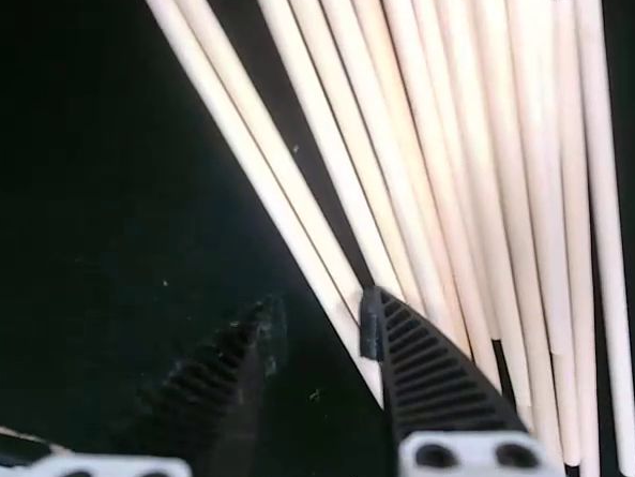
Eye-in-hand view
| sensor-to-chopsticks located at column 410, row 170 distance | 12cm. |
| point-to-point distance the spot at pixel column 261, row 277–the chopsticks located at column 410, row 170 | 5cm. |
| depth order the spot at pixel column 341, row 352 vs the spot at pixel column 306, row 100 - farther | The spot at pixel column 341, row 352. |
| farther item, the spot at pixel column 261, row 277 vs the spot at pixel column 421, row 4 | The spot at pixel column 261, row 277. |
